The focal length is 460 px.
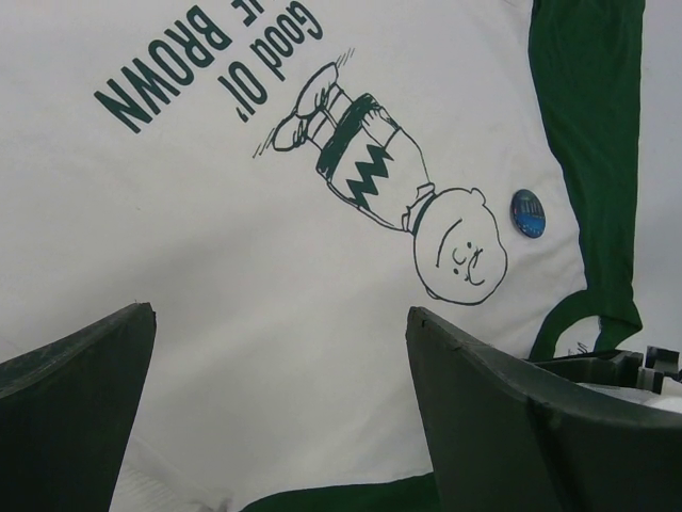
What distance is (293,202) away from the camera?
0.29 m

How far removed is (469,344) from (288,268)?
19.0cm

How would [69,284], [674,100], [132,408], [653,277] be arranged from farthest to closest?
[674,100] → [653,277] → [69,284] → [132,408]

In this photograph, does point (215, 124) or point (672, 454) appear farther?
point (215, 124)

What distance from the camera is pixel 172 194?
25.3 centimetres

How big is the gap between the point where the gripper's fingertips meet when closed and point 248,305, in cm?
12.8

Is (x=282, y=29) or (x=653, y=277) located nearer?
(x=282, y=29)

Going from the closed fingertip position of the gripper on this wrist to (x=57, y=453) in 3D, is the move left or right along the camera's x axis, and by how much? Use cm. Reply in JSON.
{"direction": "left", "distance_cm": 3.5}

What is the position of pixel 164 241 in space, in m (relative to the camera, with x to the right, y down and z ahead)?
(-0.098, -0.008, 0.248)

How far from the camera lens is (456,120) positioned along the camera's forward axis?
1.263ft

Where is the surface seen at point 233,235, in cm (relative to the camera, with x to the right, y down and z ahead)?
(-6.4, -1.2, 27.1)

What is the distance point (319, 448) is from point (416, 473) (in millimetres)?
81

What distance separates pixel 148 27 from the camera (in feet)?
0.84

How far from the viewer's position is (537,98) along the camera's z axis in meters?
0.44

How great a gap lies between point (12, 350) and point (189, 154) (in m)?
0.14

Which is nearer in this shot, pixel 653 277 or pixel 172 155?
pixel 172 155

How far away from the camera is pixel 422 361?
0.13m

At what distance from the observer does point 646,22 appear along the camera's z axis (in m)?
0.58

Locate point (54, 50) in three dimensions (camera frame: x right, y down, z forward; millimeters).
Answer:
(-151, -108, 228)

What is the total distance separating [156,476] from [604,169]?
488mm

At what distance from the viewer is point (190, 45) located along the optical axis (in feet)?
0.88

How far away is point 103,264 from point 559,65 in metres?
0.46

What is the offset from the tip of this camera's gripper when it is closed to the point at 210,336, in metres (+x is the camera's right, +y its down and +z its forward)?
(-0.054, 0.027, 0.107)

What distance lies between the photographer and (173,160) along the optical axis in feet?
0.84

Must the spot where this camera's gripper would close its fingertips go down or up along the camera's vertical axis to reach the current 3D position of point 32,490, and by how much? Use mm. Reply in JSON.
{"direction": "down", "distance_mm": 23}

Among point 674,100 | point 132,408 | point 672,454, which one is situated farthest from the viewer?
point 674,100

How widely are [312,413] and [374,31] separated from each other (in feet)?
0.90
